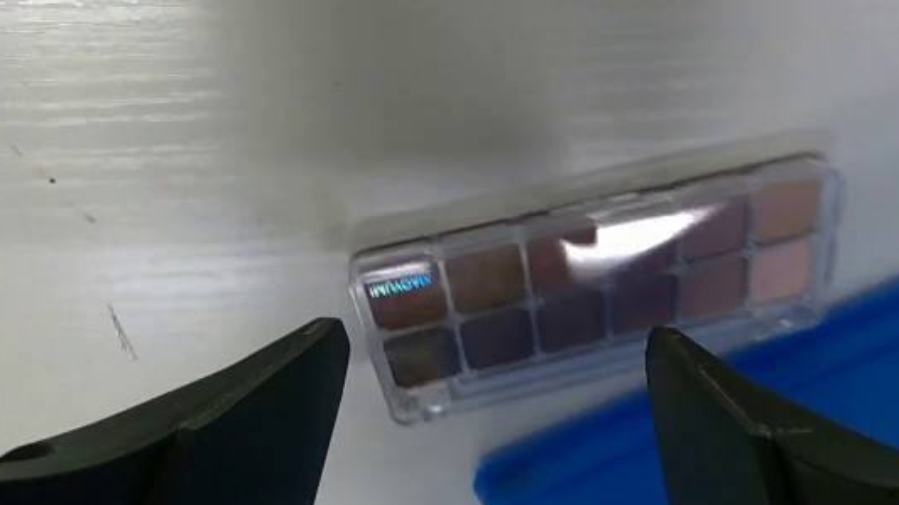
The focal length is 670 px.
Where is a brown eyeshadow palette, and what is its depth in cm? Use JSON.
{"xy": [546, 299], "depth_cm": 17.9}
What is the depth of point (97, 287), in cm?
15.7
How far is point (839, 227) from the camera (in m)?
0.19
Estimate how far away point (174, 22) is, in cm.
13.2
